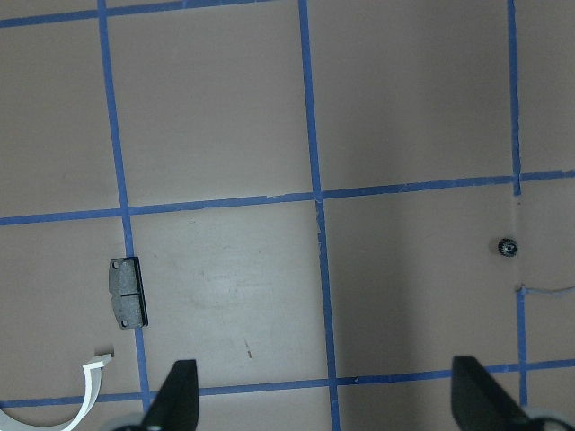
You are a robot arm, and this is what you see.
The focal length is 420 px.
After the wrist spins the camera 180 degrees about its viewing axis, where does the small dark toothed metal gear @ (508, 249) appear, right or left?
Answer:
Left
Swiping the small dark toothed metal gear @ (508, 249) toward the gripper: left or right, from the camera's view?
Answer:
Left
